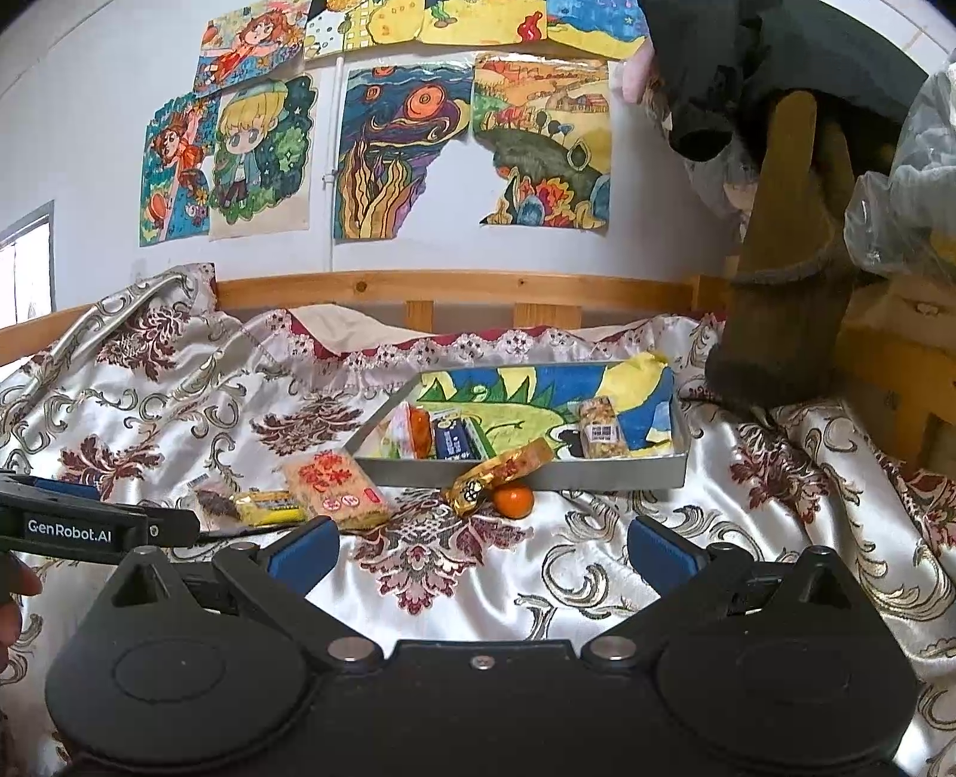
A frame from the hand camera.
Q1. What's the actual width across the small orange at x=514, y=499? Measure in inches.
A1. My estimate is 1.3 inches.

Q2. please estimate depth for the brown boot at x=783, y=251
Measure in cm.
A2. 33.0 centimetres from the camera.

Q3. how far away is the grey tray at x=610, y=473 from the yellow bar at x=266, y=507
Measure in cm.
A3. I get 30.8 centimetres.

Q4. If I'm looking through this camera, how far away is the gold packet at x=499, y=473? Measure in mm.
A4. 368 millimetres or so.

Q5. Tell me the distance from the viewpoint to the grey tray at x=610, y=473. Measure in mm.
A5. Depth: 374 millimetres.

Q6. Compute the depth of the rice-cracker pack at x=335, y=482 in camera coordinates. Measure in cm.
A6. Looks like 38.8 centimetres.

